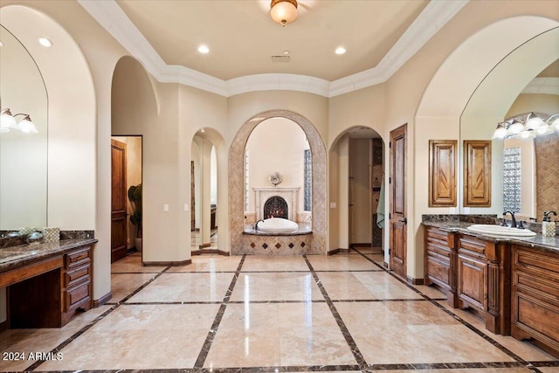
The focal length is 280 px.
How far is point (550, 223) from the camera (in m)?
2.785
